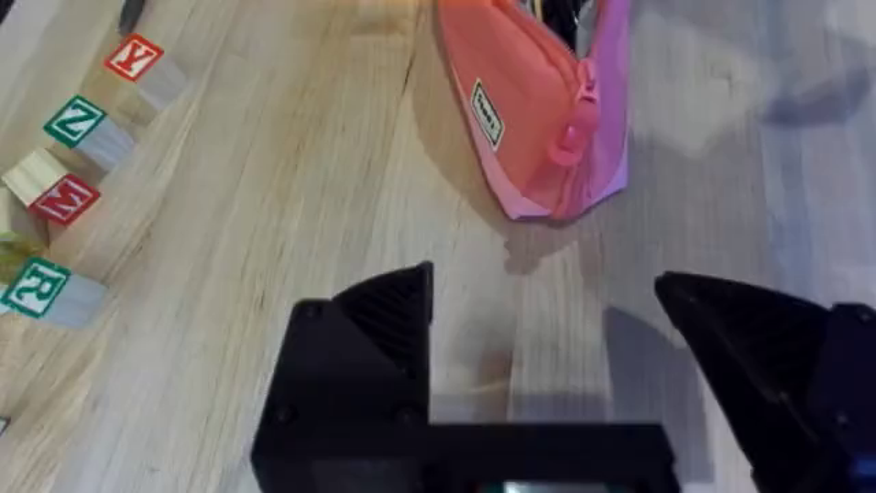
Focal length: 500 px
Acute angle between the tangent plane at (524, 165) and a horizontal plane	71 degrees
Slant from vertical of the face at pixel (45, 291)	86 degrees
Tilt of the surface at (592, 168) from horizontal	70 degrees
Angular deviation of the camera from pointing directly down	22 degrees
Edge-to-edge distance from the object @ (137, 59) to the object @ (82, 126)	1 in
